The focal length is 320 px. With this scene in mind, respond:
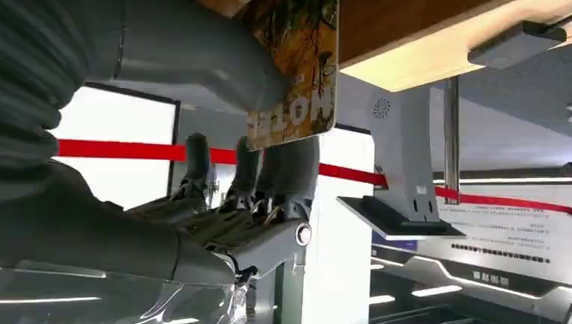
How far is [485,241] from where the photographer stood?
6633mm

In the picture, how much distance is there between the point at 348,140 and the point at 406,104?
7.779ft

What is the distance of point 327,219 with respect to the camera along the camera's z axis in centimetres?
349.8

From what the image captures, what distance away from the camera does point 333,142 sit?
3.575 meters

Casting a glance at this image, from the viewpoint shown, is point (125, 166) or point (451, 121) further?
point (125, 166)

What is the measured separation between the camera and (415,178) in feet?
4.292

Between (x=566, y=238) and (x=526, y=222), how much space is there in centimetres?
60.9

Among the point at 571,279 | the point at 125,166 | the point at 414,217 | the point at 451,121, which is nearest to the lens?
the point at 414,217

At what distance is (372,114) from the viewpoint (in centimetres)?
145.9

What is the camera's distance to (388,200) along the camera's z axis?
1.330 meters

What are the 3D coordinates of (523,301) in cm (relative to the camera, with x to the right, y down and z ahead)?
(438.8, 258.7, 597.2)

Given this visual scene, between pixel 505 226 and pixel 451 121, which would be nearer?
pixel 451 121

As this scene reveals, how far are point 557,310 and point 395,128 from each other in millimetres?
6545

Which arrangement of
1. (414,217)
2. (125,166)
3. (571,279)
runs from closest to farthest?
1. (414,217)
2. (125,166)
3. (571,279)

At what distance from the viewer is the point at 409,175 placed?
4.240ft

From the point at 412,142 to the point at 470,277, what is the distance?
22.573 feet

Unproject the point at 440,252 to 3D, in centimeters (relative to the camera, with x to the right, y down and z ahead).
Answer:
(351.2, 207.1, 738.2)

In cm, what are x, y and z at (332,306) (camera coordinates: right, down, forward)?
(51.5, 159.8, 356.7)

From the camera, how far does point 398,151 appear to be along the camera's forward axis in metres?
1.313

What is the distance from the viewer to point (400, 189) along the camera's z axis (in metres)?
1.286

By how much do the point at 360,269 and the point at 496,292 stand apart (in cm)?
431.1

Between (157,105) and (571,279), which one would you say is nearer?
(157,105)

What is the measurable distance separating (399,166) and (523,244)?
6.436 m
